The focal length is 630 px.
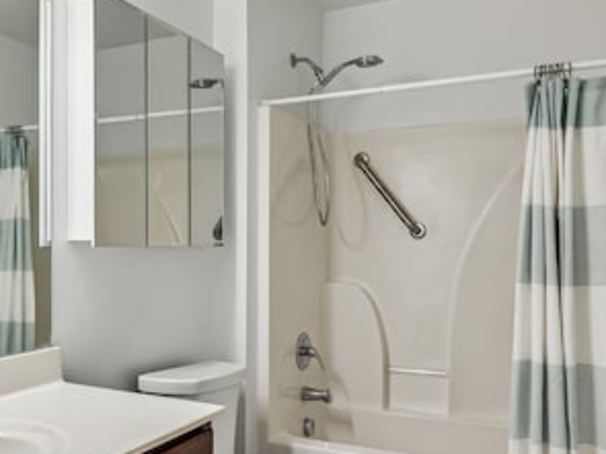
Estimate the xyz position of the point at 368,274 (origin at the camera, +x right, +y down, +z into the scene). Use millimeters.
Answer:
(326, 247, 3265)

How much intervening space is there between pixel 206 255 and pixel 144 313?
0.42 metres

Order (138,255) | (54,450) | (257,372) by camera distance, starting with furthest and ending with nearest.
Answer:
(257,372), (138,255), (54,450)

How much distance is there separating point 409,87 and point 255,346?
117cm

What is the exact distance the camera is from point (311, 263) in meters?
3.08

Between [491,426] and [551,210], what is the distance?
119 centimetres

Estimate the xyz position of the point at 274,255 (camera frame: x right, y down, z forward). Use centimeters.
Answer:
(-13, 12, 265)

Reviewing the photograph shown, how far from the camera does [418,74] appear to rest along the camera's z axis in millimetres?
3198

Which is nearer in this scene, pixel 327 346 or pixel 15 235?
pixel 15 235

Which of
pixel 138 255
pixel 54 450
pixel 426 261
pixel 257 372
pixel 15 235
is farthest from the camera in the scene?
pixel 426 261

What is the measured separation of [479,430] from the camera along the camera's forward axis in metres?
2.92

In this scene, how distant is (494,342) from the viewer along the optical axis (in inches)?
120

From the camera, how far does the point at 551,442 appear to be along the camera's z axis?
2.14 meters

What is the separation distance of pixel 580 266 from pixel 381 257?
3.85ft

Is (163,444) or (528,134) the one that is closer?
(163,444)

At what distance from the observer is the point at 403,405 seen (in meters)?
3.13

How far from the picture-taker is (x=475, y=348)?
3067 millimetres

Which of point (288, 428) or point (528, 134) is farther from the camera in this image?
point (288, 428)

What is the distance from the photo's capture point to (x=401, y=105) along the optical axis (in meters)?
3.22

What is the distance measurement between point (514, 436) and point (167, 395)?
1189 millimetres

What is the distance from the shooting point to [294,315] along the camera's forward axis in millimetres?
2848

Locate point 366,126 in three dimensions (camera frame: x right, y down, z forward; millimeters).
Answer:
(313, -505, 3303)

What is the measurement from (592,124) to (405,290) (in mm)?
1258
